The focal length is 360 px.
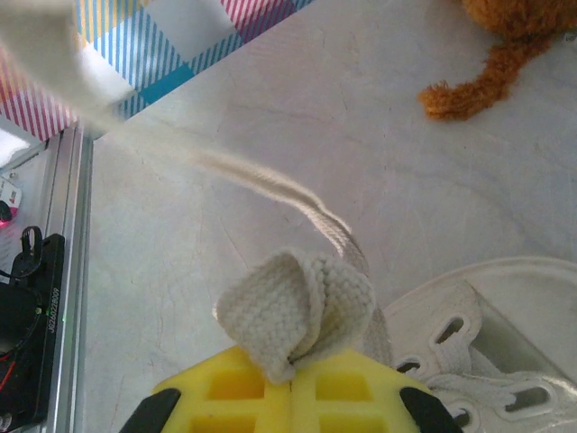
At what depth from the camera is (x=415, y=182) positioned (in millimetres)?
263

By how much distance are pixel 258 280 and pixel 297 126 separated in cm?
29.1

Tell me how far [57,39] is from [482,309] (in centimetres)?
54.9

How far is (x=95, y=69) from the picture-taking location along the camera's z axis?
49.0 cm

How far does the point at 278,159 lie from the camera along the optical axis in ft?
1.084

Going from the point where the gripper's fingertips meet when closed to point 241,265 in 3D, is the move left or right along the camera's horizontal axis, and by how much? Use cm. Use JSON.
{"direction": "left", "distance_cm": 3.7}

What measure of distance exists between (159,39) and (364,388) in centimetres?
53.2

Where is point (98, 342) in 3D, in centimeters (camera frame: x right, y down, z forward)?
(-16.6, 11.1, 31.4)

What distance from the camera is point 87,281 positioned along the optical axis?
1.172 feet

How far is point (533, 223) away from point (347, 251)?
4.64 inches

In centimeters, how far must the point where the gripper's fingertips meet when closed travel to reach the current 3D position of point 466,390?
9.2

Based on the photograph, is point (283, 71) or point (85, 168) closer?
point (283, 71)

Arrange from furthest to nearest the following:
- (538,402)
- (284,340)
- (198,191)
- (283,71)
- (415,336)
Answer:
(283,71)
(198,191)
(415,336)
(538,402)
(284,340)

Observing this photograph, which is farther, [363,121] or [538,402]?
[363,121]

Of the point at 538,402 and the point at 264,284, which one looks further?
the point at 538,402

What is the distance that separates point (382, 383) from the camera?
0.214 feet

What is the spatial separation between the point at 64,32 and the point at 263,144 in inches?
12.65

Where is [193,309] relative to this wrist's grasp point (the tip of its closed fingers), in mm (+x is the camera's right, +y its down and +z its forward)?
(-76, 40, 197)

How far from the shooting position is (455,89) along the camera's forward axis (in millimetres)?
264

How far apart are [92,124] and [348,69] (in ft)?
1.341

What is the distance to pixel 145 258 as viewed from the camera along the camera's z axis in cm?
34.0

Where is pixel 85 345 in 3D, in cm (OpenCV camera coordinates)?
(-18.1, 11.6, 32.0)

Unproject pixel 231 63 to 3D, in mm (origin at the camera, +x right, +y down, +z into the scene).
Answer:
(-66, -192, 439)

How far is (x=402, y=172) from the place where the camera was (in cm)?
27.1

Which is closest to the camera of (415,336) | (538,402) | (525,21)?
(538,402)

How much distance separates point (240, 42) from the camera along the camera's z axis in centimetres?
51.5

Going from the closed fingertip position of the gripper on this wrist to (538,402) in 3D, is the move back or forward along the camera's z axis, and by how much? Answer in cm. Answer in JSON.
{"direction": "forward", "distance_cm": 4.5}
